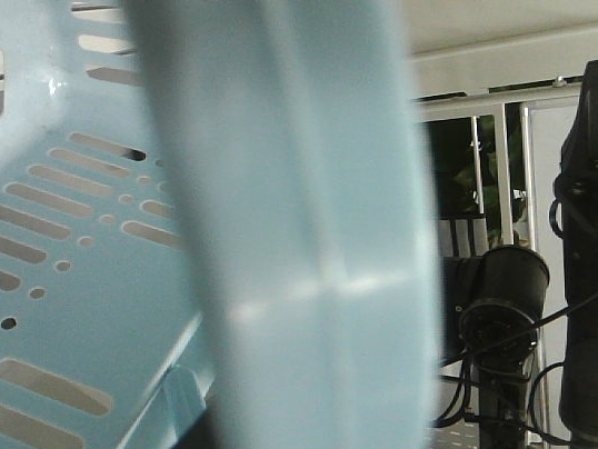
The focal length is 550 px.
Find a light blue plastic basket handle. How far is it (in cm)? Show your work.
Position in the image: (287, 127)
Edges: (199, 278), (432, 229)
Size in the image = sqrt((432 - 199)**2 + (278 - 229)**2) = 238 px
True size ~ 2.6 cm
Distance from the camera = focal length * true size / size in the image = 550 * 2.6 / 238 = 6.0 cm
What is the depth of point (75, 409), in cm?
22.5
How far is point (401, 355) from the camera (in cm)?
6.0
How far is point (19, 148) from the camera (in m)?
0.31
